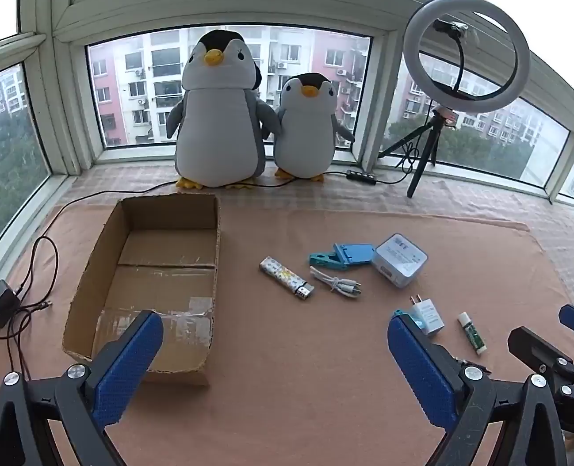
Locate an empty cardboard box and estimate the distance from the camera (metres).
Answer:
[151,268], 0.347 metres

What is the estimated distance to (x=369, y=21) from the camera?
1.314 feet

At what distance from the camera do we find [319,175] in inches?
22.93

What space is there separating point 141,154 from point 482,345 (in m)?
0.781

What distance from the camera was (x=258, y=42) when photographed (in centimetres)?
46.7

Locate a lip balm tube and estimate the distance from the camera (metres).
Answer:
(472,333), 0.308 metres

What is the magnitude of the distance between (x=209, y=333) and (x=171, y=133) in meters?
0.388

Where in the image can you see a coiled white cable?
(335, 282)

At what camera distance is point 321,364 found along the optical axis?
0.911ft

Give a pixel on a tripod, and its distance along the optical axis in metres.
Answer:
[434,124], 0.511 metres

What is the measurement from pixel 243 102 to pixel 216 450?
0.506m

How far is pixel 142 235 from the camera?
1.281ft

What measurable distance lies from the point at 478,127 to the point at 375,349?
0.767m

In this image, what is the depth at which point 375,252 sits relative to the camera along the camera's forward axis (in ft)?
1.246

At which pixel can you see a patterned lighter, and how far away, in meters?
[286, 277], 0.360 meters

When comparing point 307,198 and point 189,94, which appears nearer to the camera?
point 189,94

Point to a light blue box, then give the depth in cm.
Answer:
(399,260), 36.5 cm

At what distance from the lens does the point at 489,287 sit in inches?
14.91

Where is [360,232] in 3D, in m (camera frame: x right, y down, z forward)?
(0.126, -0.001, 0.460)

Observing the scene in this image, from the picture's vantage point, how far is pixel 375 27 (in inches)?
16.31

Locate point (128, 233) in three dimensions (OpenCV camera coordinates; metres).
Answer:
(-0.256, 0.000, 0.389)

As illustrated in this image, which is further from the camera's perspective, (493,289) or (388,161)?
(388,161)

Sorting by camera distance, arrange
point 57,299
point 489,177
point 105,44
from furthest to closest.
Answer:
1. point 489,177
2. point 105,44
3. point 57,299
